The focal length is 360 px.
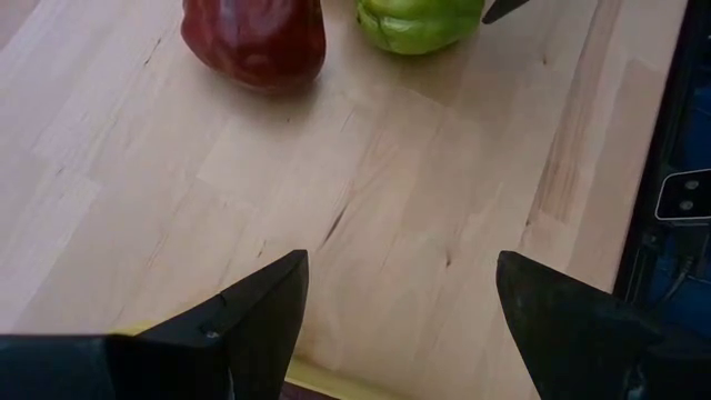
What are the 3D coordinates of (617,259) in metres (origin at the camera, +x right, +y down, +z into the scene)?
(0.216, 0.046, 0.298)

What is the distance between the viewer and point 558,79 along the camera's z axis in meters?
0.31

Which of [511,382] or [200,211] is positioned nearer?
[200,211]

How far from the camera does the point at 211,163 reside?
0.795 feet

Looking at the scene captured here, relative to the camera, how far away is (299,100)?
261 millimetres

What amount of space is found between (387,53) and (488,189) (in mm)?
133

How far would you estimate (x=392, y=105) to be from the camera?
276 millimetres

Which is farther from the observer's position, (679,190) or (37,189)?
(679,190)

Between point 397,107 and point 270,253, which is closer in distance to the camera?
point 270,253

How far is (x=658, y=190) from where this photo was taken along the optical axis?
0.30 meters

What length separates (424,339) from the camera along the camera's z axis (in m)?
0.26

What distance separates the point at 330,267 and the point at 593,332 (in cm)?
19.6

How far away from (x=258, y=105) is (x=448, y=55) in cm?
15.8

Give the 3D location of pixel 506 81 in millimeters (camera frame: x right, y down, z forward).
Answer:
(124, -103, 301)

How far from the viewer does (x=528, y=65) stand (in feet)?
1.01

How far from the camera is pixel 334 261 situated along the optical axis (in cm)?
25.0

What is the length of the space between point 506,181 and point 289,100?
179 millimetres

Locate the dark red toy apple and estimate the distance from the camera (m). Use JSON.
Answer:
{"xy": [257, 39], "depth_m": 0.194}
